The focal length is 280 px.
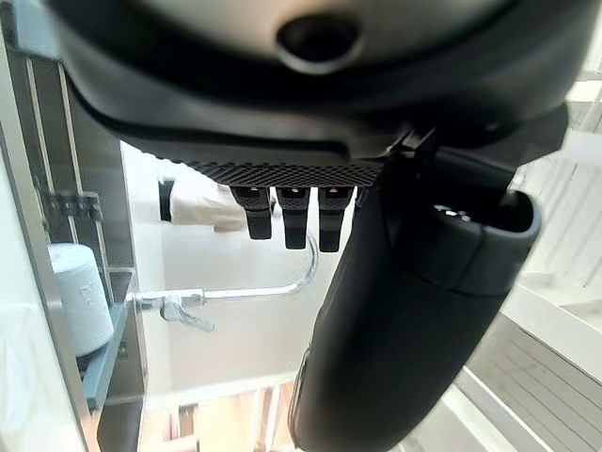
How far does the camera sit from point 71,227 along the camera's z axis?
1.279 feet

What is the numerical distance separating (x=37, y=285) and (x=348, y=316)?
24.2 cm

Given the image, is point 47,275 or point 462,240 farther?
point 47,275

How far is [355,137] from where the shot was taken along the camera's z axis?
57mm

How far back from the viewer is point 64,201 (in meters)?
0.379

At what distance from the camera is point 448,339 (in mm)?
62

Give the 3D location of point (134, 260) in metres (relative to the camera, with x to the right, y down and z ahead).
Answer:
(-0.358, 0.046, 0.567)

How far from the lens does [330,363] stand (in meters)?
0.072

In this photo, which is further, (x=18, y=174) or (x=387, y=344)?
(x=18, y=174)

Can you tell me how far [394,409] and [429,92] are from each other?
0.236 feet

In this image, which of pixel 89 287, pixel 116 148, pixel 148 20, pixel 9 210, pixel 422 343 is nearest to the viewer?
pixel 148 20

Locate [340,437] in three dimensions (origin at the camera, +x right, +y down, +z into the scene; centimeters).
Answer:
(0.7, 5.6, 8.0)

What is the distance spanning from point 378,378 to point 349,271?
0.087 ft

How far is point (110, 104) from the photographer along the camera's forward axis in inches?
2.10

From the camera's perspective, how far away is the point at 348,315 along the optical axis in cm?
6.6

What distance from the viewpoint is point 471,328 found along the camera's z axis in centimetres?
6.1

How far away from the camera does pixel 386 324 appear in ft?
0.202

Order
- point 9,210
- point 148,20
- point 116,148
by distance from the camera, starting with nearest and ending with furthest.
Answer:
point 148,20, point 9,210, point 116,148

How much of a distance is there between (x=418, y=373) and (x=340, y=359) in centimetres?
1.8

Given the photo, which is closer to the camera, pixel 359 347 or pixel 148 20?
pixel 148 20

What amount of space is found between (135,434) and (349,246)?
727 mm

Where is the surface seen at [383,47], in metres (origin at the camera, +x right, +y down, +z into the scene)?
(0.010, -0.029, 0.043)
